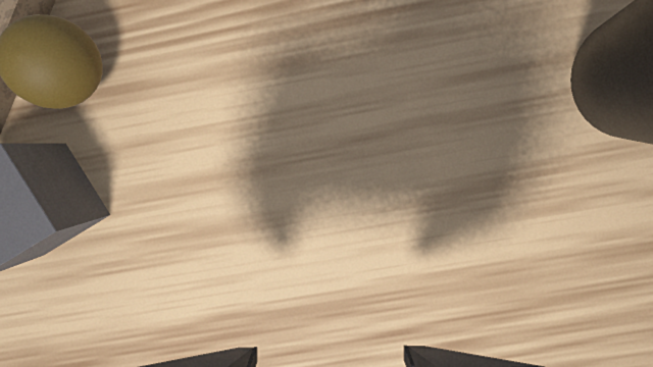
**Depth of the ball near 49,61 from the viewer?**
about 6.9 in

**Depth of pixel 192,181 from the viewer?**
about 8.4 in

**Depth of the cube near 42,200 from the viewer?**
about 7.0 in

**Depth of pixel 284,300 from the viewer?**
about 8.6 in

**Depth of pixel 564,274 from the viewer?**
about 8.3 in

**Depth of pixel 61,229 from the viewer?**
about 7.1 in

